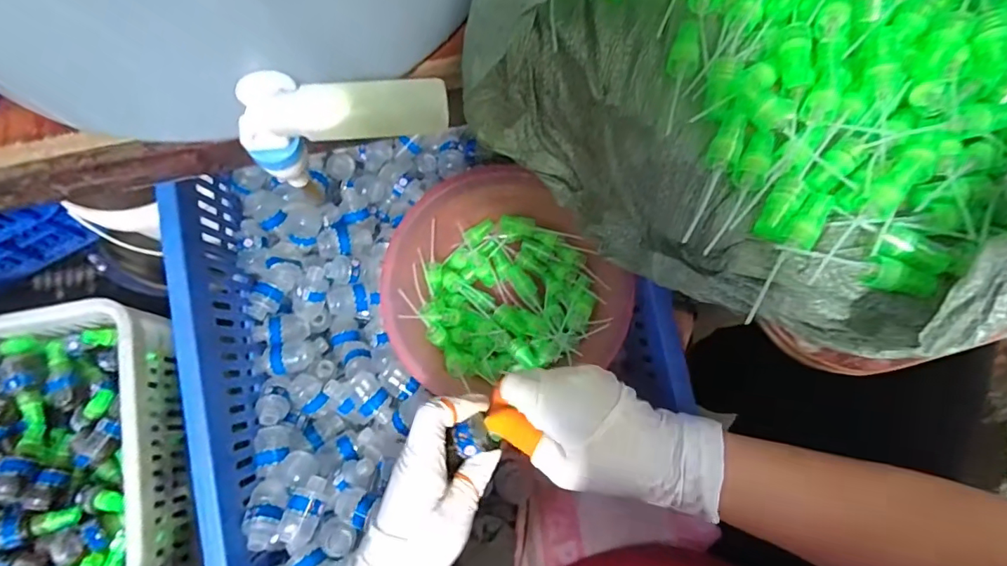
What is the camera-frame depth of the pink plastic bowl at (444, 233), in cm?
49.9
